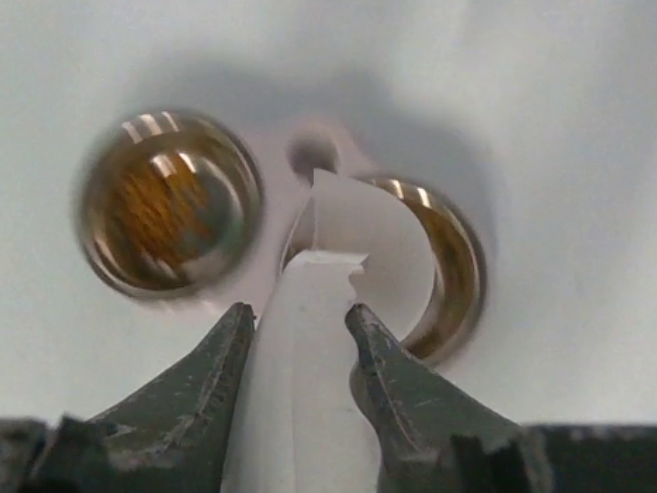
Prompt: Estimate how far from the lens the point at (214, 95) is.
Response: About 18.6 in.

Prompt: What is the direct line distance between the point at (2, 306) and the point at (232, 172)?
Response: Somewhere around 8.5 in.

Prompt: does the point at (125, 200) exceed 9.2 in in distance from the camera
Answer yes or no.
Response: yes

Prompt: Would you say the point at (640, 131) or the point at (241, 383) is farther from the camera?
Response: It would be the point at (640, 131).

